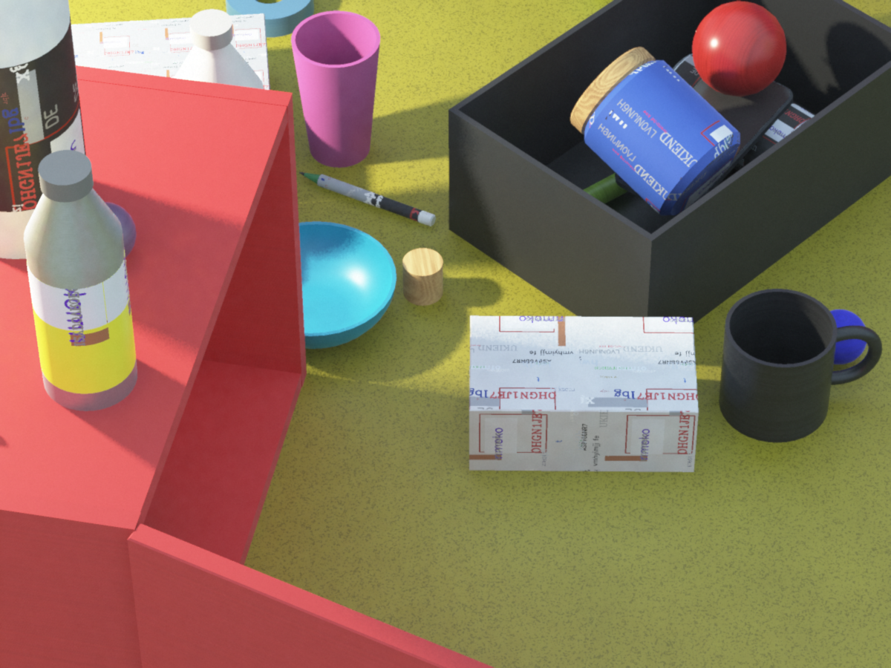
What does the cylinder at [422, 276] measure across? In m, please. Answer in a sentence.
Width-wise, the cylinder at [422, 276] comes in at 0.03 meters.
The box at [582, 394] — how wide is it in reality? In m, please. Answer in a sentence.
The width of the box at [582, 394] is 0.11 meters.
What width must the gripper clear to close on the cup at [337, 84]? In m, please. Answer in a sentence.
The estimated width of the cup at [337, 84] is 0.06 meters.
Sanity check: how long is the cylinder at [422, 276] really? In m, please. Answer in a sentence.
At full length, the cylinder at [422, 276] measures close to 0.04 meters.
How much length does the box at [582, 394] have? In m, please. Answer in a sentence.
The longest side of the box at [582, 394] is approximately 0.16 meters.
How far does the box at [582, 394] lie from the point of view of this shot? In m, please. Answer in a sentence.
In this image, the depth of the box at [582, 394] is roughly 2.13 meters.
